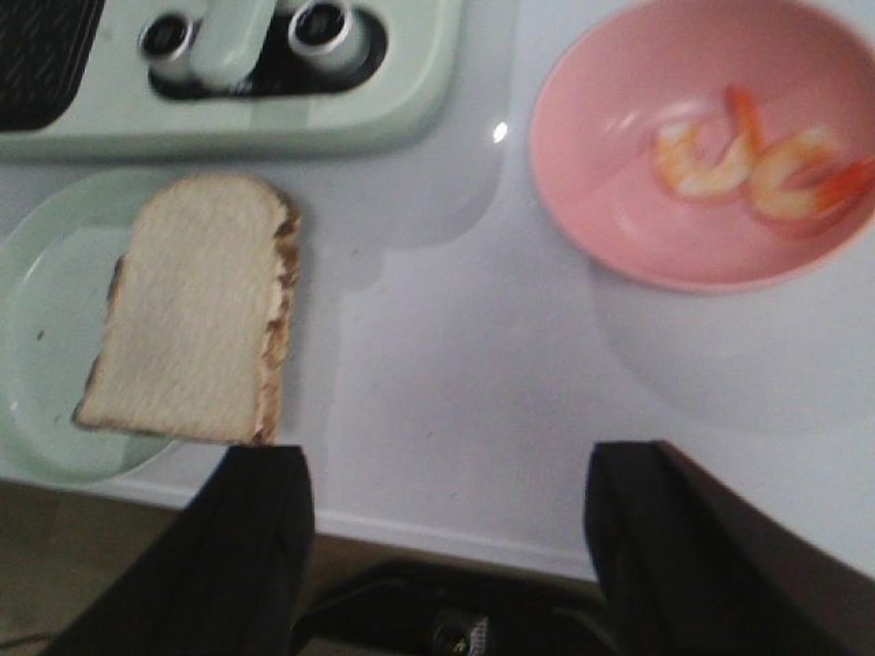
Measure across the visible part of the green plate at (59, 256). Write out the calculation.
Physical size ≈ 17.8 cm
Edges: (81, 483), (88, 177)
Size in the image = √((88 − 81)² + (483 − 177)²) = 306 px
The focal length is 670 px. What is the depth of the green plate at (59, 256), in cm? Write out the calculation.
Distance from the camera = focal length × physical size ÷ size in the image = 670 × 17.8 ÷ 306 = 39.0 cm
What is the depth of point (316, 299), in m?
0.360
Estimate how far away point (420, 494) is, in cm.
31.2
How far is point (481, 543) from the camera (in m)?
0.299
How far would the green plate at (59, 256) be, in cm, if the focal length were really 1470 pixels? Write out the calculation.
Distance from the camera = focal length × physical size ÷ size in the image = 1470 × 17.8 ÷ 306 = 85.5 cm
